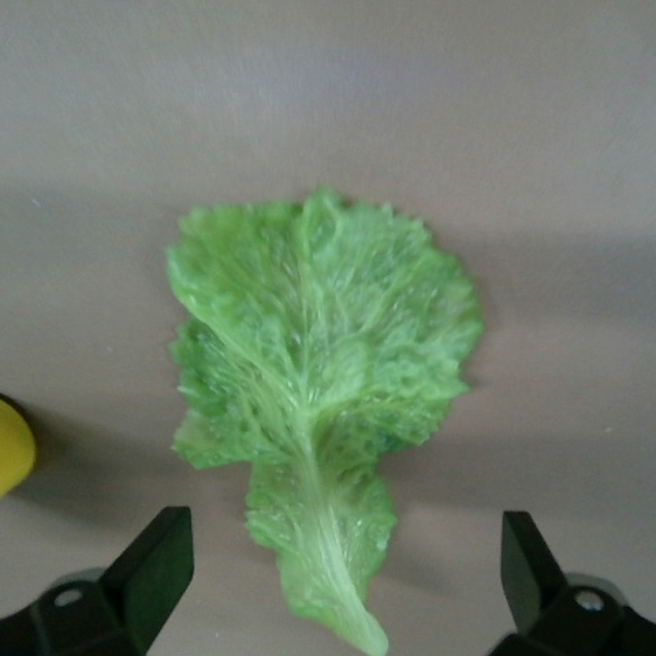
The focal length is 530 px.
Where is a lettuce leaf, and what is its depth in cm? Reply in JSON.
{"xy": [317, 384], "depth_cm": 19.3}
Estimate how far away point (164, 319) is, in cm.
21.0
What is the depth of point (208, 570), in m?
0.242
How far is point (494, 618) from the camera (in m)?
0.246
